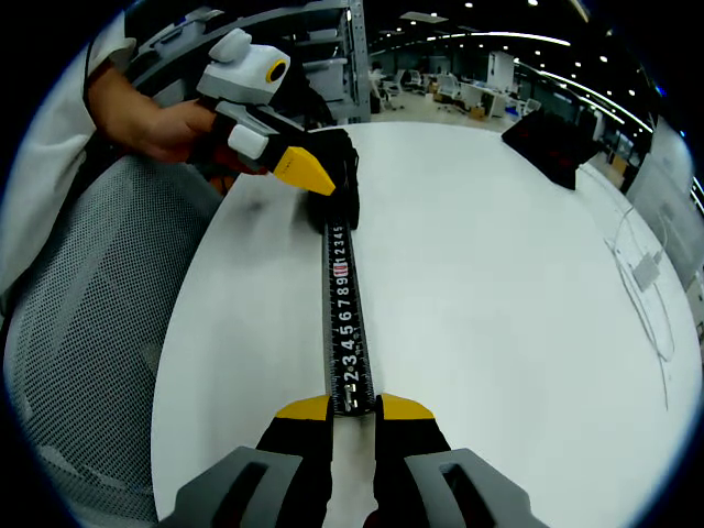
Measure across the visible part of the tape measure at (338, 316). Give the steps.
Real size: about 2.2 cm
Edges: (324, 319), (361, 314)
Size in pixels = sqrt((361 - 324)^2 + (319 - 314)^2) = 37 px
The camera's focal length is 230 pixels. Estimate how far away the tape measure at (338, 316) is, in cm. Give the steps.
Distance = focal length * real size / size in pixels = 230 * 2.2 / 37 = 13.7 cm
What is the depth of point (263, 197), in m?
0.288
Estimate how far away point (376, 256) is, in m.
0.192
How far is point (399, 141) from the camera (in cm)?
35.4
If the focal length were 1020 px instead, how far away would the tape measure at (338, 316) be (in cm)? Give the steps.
Distance = focal length * real size / size in pixels = 1020 * 2.2 / 37 = 60.6 cm
